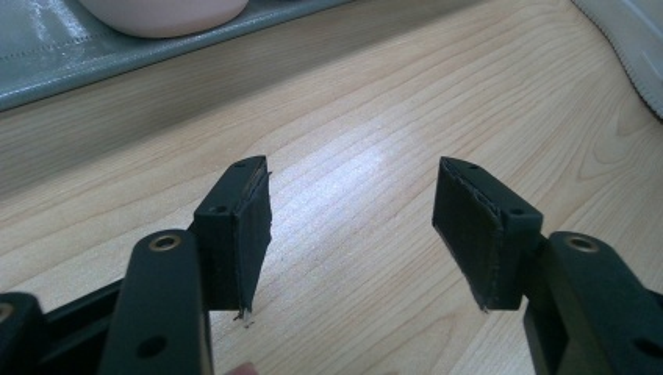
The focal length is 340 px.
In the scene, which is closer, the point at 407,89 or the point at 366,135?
the point at 366,135

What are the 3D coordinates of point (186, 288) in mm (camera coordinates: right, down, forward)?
(-26, 18, 61)

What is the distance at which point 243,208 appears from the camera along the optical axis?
80 mm

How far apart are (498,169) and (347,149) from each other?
0.318ft

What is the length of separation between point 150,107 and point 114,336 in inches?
5.96

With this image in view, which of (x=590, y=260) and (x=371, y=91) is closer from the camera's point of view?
(x=590, y=260)

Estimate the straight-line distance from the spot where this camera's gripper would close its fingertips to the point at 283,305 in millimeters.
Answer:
71

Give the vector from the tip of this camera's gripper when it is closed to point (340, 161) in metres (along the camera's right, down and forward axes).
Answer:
(0.000, -0.010, 0.078)

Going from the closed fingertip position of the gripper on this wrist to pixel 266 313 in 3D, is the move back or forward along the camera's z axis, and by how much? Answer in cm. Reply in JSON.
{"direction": "forward", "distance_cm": 3.5}

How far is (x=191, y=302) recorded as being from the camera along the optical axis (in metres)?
0.058

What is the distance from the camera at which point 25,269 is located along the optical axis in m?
0.130

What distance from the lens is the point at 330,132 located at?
7.62 inches

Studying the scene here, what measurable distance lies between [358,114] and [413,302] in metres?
0.110

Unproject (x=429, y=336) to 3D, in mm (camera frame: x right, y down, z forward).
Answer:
(44, 68, 153)

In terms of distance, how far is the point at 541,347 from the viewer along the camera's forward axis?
6.8 centimetres

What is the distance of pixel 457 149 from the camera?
21.0cm

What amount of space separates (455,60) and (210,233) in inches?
9.30

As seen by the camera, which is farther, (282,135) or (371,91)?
(371,91)

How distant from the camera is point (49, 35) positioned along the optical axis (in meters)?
0.176

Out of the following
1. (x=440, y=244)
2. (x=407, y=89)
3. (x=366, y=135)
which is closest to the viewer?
(x=440, y=244)

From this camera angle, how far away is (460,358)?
152mm

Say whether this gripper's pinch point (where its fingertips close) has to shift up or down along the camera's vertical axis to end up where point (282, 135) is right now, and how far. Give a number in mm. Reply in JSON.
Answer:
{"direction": "up", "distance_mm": 24}

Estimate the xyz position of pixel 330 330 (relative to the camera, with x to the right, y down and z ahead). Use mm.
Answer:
(0, 61, 145)

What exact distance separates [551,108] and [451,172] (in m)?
0.205

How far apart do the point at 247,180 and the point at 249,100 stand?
0.366 feet

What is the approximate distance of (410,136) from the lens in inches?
8.11

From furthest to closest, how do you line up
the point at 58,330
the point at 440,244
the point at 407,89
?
the point at 407,89 → the point at 440,244 → the point at 58,330
